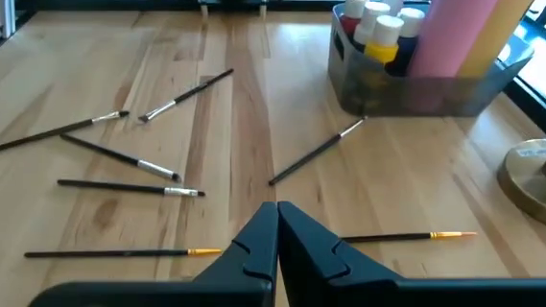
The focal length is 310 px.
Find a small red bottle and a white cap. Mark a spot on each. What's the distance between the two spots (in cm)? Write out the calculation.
Small red bottle: pixel (359, 1), depth ≈ 35.5 cm
White cap: pixel (411, 14), depth ≈ 32.6 cm
Gap across the image ≈ 5.3 cm
Depth gap = 35.5 - 32.6 = 2.9 cm
Total distance = sqrt(gap across the image^2 + depth gap^2) = sqrt(5.3^2 + 2.9^2) = 6.0 cm
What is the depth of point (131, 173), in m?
0.306
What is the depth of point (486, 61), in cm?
33.6
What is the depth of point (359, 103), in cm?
35.8
